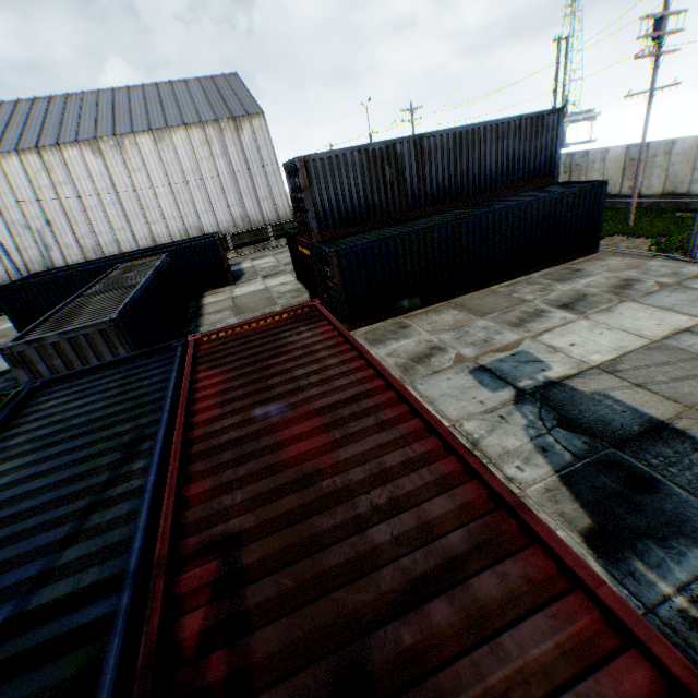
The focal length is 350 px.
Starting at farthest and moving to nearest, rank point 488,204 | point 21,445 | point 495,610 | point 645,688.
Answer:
point 488,204, point 21,445, point 495,610, point 645,688

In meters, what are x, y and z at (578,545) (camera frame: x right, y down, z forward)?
(3.24, 2.78, 4.92)

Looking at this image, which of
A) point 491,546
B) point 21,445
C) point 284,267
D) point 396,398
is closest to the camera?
point 491,546

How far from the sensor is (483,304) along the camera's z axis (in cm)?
1287

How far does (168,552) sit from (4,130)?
147ft

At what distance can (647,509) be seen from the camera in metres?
5.20

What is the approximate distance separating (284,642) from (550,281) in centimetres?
1490

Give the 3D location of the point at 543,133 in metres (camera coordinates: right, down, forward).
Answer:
(8.59, -9.51, 15.41)

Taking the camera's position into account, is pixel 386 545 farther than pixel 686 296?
No

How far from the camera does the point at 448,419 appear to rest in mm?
7727

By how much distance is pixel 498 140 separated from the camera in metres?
14.8

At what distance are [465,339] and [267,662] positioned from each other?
32.6 feet

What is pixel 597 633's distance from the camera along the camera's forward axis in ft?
5.95

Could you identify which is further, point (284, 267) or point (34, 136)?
point (34, 136)

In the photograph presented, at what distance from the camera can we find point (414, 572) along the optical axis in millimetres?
2223

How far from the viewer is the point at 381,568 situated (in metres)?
2.28

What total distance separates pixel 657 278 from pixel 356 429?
14095 mm

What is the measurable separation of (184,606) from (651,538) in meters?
5.93

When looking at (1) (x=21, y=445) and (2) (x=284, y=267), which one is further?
(2) (x=284, y=267)

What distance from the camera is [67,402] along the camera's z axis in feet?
17.5

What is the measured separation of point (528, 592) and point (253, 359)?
4.44 meters

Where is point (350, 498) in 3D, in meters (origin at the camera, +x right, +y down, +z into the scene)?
(0.01, 1.21, 2.82)

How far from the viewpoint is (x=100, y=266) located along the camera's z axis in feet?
66.1
